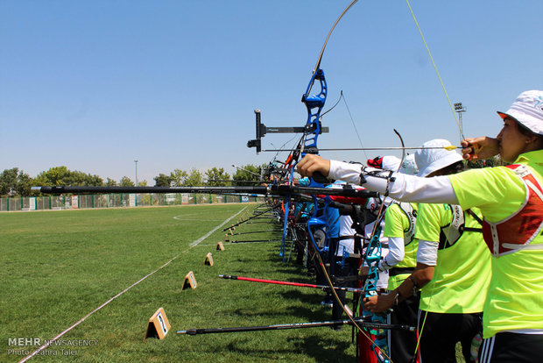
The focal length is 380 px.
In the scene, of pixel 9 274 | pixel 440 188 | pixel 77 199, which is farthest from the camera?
pixel 77 199

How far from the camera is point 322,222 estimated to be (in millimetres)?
6562

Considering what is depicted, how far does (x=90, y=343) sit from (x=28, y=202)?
6651 centimetres

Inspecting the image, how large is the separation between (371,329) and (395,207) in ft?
3.78

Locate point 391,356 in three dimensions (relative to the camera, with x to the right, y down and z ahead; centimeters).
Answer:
(94, 137, 297)

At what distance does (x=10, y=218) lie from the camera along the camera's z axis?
112 ft

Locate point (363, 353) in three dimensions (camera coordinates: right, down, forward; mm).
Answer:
(862, 1606, 3527)

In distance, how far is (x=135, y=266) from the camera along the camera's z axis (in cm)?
996

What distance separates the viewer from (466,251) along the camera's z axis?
2504 mm

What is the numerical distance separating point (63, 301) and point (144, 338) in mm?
2765

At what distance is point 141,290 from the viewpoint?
24.1ft

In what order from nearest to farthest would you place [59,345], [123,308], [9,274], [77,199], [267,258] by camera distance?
[59,345], [123,308], [9,274], [267,258], [77,199]

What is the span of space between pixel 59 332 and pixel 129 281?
10.3ft

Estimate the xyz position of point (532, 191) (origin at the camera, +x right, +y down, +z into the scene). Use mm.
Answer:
(1082, 42, 1564)

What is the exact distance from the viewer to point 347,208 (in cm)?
465

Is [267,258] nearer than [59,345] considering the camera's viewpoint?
No

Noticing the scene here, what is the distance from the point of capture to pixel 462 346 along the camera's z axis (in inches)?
109

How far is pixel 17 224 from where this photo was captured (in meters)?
26.4

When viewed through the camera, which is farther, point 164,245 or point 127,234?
point 127,234

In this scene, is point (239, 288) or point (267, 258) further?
point (267, 258)

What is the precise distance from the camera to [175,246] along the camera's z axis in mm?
13414

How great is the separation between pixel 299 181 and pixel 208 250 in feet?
22.3

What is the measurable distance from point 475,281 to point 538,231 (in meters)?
1.07
